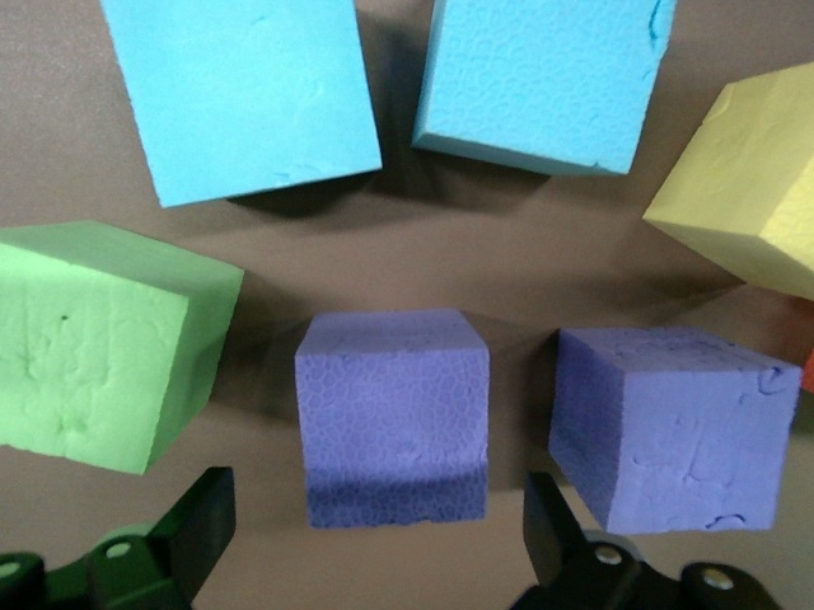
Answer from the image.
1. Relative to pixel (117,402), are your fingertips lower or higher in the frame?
The fingertips are lower in the frame.
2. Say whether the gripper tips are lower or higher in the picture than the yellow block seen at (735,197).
In the picture, the gripper tips appear lower than the yellow block seen at (735,197).
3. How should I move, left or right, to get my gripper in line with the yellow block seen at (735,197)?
Should be right.
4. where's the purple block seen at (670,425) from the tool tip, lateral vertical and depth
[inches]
3.7 inches to the right, 1.0 inches up and 0.2 inches back from the fingertips.
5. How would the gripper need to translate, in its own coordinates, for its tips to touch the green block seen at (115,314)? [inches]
I'd say 2.9 inches to the left, 2.5 inches up and 0.8 inches back.
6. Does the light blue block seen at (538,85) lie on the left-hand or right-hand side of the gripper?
Right, I think.
